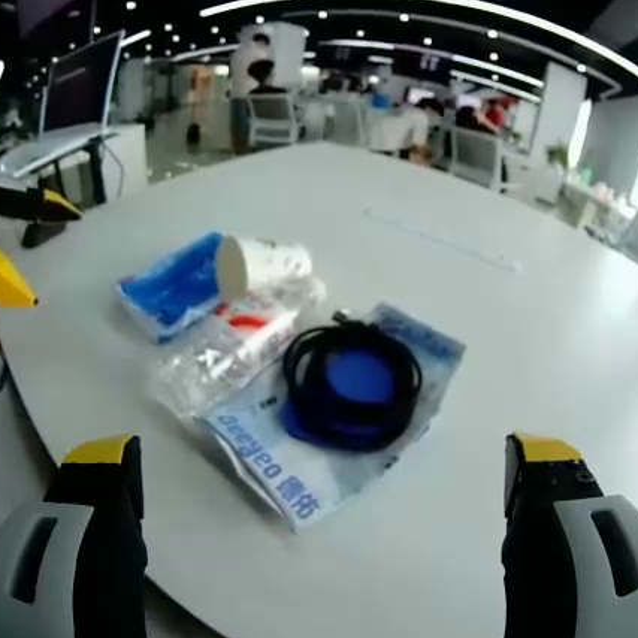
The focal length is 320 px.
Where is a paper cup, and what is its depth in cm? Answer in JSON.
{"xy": [250, 263], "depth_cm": 27.6}
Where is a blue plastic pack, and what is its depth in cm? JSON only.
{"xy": [171, 296], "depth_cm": 30.8}
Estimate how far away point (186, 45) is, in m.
3.342
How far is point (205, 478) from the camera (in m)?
0.179
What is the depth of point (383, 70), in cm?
273.9
